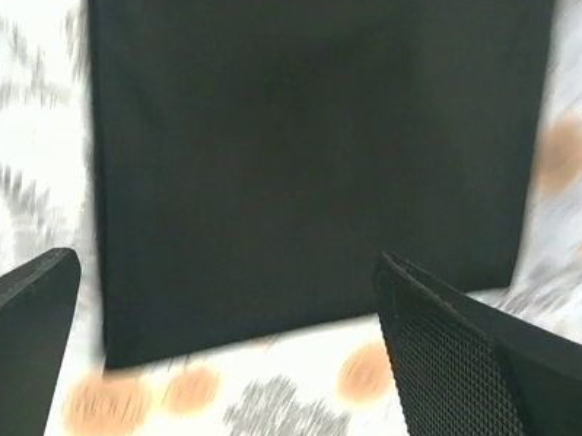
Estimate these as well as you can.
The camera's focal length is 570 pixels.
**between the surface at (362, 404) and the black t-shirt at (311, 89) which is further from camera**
the surface at (362, 404)

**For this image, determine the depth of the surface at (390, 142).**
29.0 centimetres

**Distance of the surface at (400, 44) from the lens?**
27.6 centimetres

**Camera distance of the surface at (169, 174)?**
23.7 centimetres

